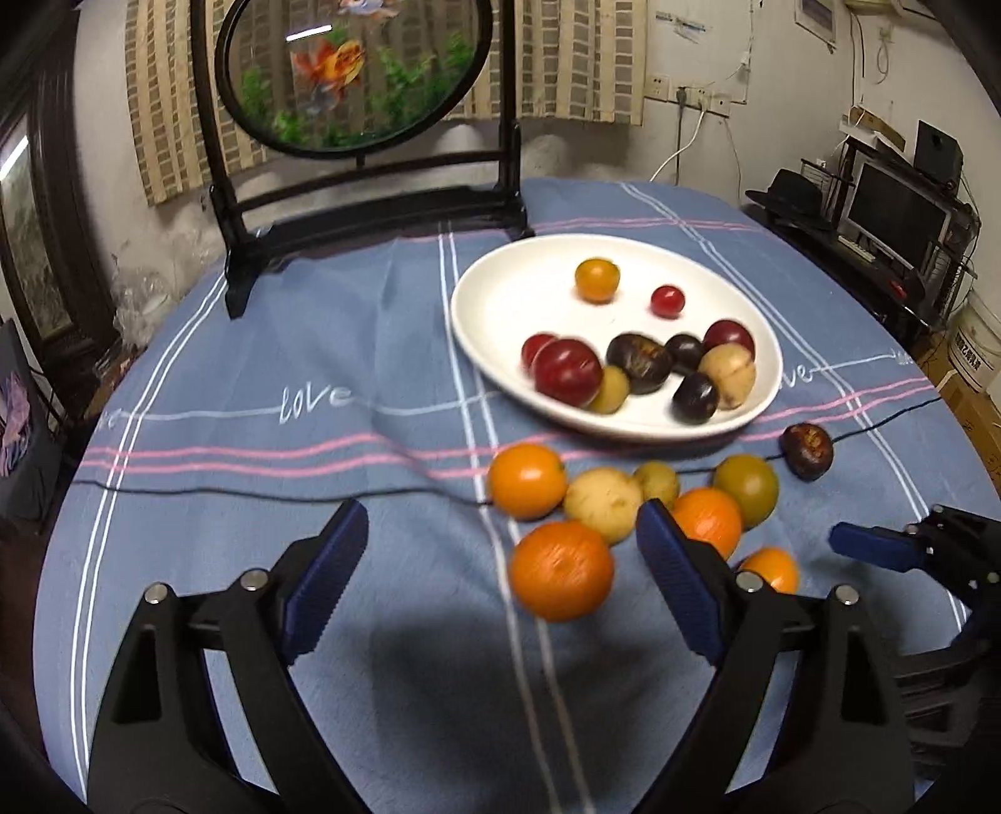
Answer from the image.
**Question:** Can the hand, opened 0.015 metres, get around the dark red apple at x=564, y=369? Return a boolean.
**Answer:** False

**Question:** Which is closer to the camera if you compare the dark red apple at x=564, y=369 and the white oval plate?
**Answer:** The dark red apple

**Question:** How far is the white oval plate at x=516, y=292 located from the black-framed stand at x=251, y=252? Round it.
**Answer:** 0.33 metres

